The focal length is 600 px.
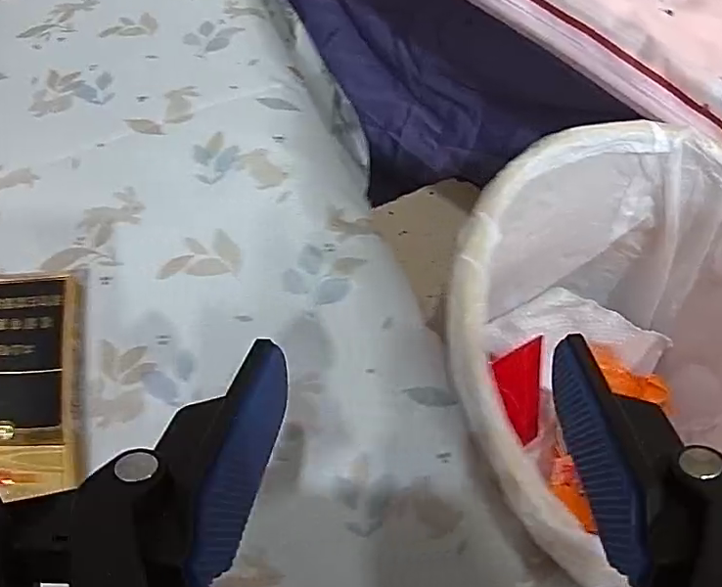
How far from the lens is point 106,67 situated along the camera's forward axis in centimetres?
27.5

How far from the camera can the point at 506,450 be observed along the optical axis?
200 millimetres

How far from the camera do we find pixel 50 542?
0.239 feet

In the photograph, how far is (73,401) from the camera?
193mm

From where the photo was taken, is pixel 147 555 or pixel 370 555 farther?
pixel 370 555

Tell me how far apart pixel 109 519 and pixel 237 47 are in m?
0.274

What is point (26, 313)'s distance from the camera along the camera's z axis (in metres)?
0.201

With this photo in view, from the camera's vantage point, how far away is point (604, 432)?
0.091 meters

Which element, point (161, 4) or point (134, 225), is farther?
point (161, 4)

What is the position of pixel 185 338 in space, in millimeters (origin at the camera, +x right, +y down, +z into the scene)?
(-65, 18, 218)

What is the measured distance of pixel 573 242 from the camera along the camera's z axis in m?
0.350

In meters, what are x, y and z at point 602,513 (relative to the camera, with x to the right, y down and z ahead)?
(0.037, 0.036, 0.086)

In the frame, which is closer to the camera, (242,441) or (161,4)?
(242,441)

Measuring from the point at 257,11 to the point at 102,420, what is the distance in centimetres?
24.0

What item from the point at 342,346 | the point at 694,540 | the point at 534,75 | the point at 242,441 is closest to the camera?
the point at 694,540

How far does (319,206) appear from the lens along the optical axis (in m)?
0.253

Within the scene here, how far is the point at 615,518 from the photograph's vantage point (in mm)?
80

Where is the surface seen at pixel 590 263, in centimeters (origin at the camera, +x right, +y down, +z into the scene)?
(14.9, -1.7, 37.2)

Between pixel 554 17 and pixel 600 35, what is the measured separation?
3.0 centimetres

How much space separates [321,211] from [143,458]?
179 mm

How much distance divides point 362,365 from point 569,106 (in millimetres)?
412

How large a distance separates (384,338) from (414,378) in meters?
0.019

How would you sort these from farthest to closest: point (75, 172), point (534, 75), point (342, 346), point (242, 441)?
point (534, 75), point (75, 172), point (342, 346), point (242, 441)
